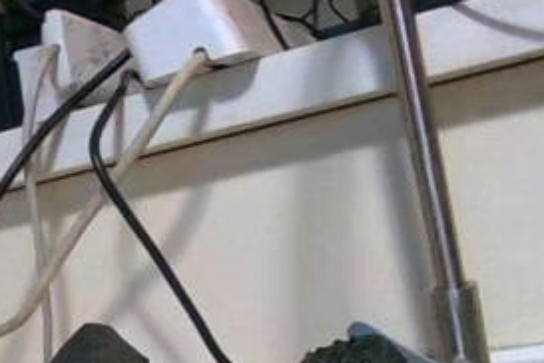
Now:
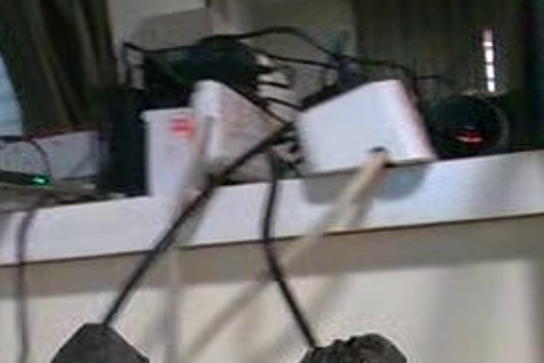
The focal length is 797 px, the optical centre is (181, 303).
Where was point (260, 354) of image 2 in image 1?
[138, 276]
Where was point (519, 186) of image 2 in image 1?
[345, 70]
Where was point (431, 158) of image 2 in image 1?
[257, 52]
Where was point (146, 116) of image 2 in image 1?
[16, 56]
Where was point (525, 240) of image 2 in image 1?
[364, 126]
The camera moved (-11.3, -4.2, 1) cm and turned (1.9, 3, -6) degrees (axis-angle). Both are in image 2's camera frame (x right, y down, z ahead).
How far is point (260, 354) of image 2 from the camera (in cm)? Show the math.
In image 1: (138, 276)
Lens distortion: small
Without the rotation = (138, 276) rotated by (-1.9, -3, 6) degrees = (98, 296)
Shift in x = 98 - 260 = -162 px
Pixels from centre = 98 - 181 = -83 px
Depth = (focal length * move right - pixels from centre * move ahead) / shift = (797 * (-11.3) - (-83) * 1) / (-162) = (-9006.1 - (-83)) / (-162) = -8923.1 / (-162) = 55.1 cm
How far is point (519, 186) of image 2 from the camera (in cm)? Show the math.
In image 1: (345, 70)
Lens distortion: small
Without the rotation = (345, 70) rotated by (-1.9, -3, 6) degrees = (322, 116)
Shift in x = 322 - 519 = -197 px
Pixels from centre = 322 - 181 = 141 px
Depth = (focal length * move right - pixels from centre * move ahead) / shift = (797 * (-11.3) - 141 * 1) / (-197) = (-9006.1 - 141) / (-197) = -9147.1 / (-197) = 46.4 cm
